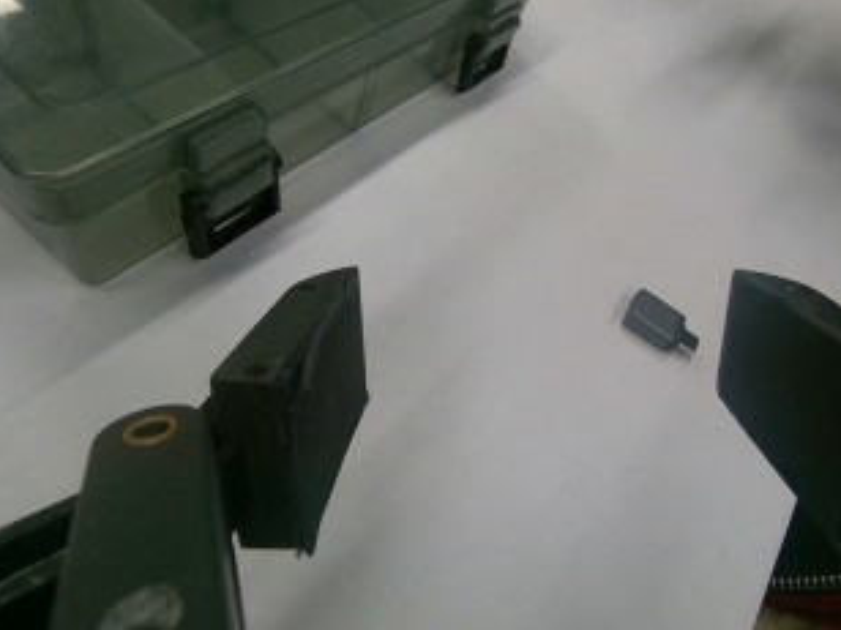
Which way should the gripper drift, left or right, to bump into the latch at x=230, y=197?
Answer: Left
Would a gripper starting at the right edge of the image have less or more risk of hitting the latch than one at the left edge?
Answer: Less
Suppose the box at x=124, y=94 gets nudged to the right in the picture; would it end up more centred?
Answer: Yes
